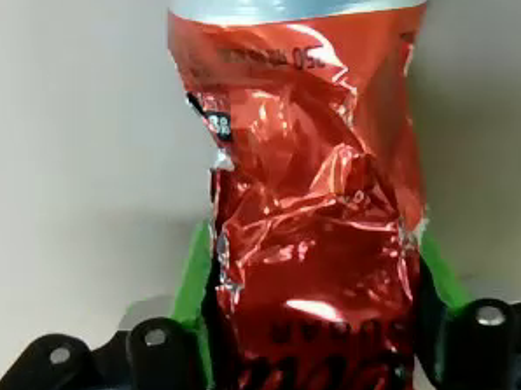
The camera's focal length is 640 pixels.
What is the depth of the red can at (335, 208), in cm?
11.8
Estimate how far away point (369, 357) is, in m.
0.107
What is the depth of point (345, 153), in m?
0.109
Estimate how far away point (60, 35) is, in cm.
13.2
